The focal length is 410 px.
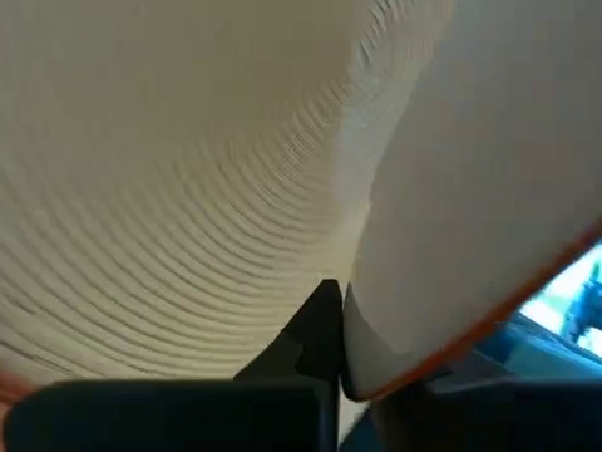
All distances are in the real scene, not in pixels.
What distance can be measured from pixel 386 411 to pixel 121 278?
10.6 centimetres

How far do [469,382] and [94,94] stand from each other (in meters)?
0.124

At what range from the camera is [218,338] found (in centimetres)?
18.4

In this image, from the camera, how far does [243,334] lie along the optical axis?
0.195 metres

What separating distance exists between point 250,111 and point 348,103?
5.5 cm

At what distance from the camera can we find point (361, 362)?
74mm

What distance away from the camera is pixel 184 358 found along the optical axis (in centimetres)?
17.4

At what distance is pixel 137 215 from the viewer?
0.464ft

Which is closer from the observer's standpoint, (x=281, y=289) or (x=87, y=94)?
(x=87, y=94)

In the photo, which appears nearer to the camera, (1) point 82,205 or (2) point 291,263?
(1) point 82,205

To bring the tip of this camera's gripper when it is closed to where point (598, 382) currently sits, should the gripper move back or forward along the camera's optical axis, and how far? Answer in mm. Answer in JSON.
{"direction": "back", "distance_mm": 74}

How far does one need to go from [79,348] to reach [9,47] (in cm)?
9.6

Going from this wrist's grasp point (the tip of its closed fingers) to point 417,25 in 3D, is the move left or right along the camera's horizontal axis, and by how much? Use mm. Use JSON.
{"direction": "right", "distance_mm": 46}

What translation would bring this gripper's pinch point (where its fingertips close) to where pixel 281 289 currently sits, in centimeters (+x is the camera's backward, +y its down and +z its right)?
(-9.5, 1.2, -2.4)

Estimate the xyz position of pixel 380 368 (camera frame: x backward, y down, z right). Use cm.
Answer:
(-6.7, 2.4, 1.3)

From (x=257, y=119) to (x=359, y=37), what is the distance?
0.065m

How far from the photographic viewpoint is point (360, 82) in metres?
0.194

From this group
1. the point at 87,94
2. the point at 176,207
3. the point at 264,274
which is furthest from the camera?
the point at 264,274

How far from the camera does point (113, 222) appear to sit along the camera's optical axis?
13.7cm

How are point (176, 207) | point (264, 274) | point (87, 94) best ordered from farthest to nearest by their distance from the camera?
point (264, 274) → point (176, 207) → point (87, 94)

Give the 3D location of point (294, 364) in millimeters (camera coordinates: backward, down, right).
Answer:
(-62, 21, -1)

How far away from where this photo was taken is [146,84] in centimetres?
13.1

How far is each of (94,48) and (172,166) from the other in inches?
1.67

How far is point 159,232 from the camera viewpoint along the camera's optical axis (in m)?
0.150

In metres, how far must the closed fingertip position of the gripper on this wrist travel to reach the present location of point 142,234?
0.081

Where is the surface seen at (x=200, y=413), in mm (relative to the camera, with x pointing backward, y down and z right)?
(-35, 16, -9)

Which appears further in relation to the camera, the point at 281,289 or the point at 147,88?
the point at 281,289
